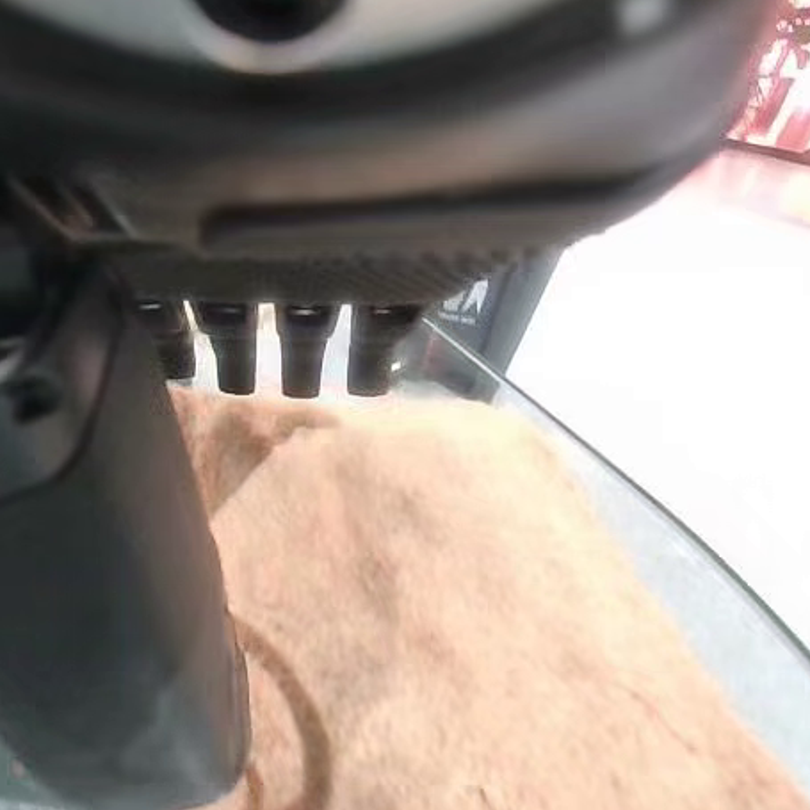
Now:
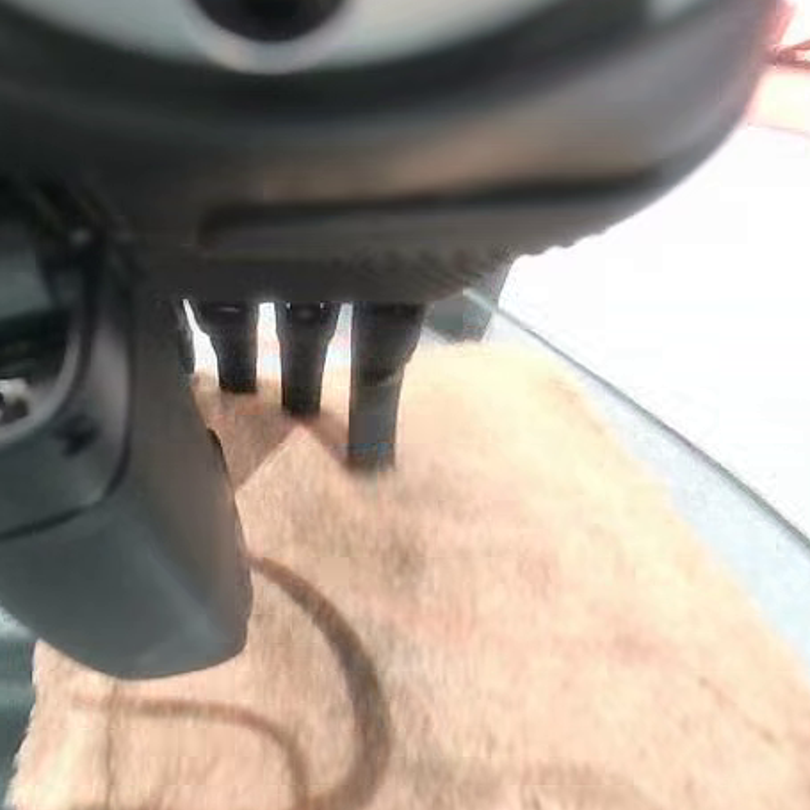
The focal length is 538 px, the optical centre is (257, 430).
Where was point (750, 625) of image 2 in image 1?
[683, 656]
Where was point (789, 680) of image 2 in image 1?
[714, 706]
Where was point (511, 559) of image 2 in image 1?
[471, 577]
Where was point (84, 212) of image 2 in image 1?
on the gripper
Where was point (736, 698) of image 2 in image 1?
[662, 716]
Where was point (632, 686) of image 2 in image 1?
[568, 694]
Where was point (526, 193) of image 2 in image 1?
on the gripper
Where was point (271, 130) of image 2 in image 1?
on the gripper
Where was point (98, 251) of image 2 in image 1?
on the gripper
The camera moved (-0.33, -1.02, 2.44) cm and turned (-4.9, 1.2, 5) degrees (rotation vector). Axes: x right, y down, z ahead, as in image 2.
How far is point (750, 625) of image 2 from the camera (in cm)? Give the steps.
Match in image 1: (683, 656)
Lens distortion: small
Without the rotation = (683, 656) rotated by (4.9, -1.2, -5) degrees = (669, 565)
Disparity in x = 669 - 750 = -81 px
Pixels from centre = 669 - 257 = 412 px
Depth = (focal length * move right - pixels from centre * move ahead) / disparity = (538 * (-0.33) - 412 * 2.44) / (-81) = (-177.54 - 1005.28) / (-81) = -1182.82 / (-81) = 14.6 cm
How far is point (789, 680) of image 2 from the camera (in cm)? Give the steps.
Match in image 1: (714, 706)
Lens distortion: too large to triangulate
Depth by eye: about 13.2 cm
